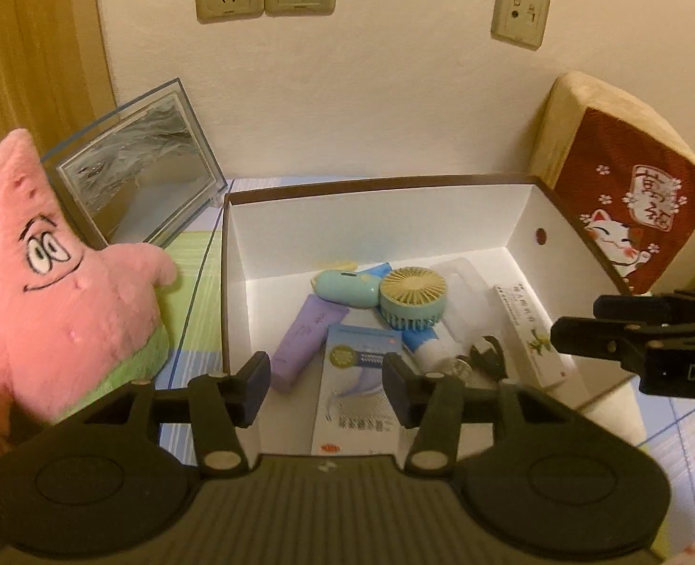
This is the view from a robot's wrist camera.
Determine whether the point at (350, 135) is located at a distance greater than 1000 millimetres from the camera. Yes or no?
No.
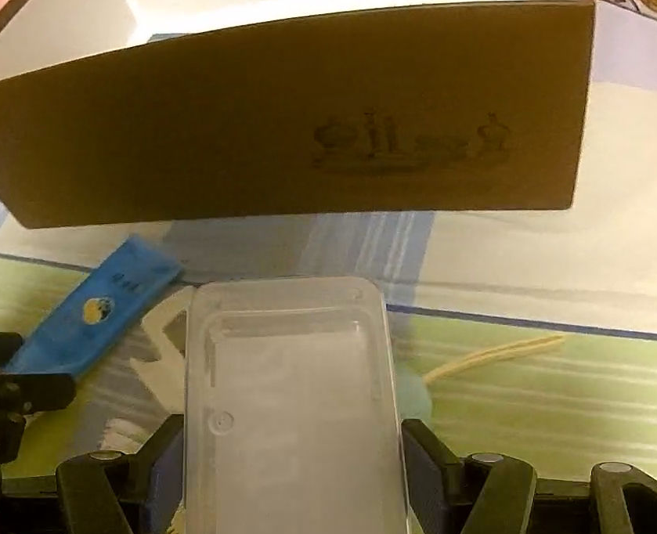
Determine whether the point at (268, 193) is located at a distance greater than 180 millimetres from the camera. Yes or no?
Yes.
